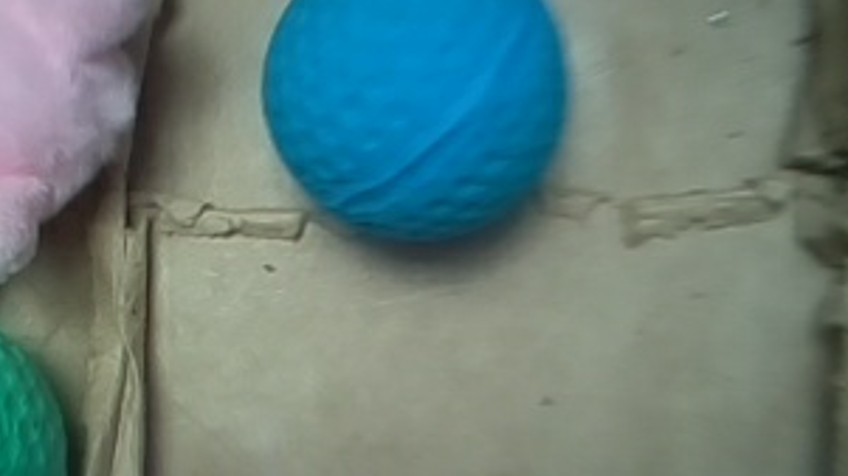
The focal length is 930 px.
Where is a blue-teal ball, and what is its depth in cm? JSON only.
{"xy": [415, 83], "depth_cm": 10.9}
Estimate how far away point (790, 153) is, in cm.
13.6
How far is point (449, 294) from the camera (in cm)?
14.3
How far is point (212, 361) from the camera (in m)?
0.145
